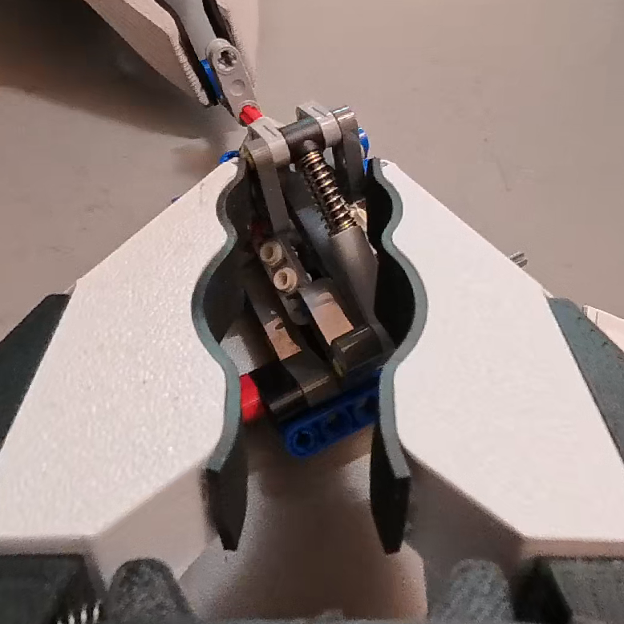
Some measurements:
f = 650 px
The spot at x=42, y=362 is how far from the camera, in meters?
0.083 m or so.
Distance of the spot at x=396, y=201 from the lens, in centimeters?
Its depth is about 11.4 cm.
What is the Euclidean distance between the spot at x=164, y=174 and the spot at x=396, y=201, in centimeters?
Looks like 9.4 cm.
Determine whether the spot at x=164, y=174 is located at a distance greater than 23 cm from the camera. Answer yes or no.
no
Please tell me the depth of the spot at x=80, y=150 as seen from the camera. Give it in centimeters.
It's about 18.2 cm away.
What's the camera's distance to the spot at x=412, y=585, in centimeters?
Close to 15.9 cm.
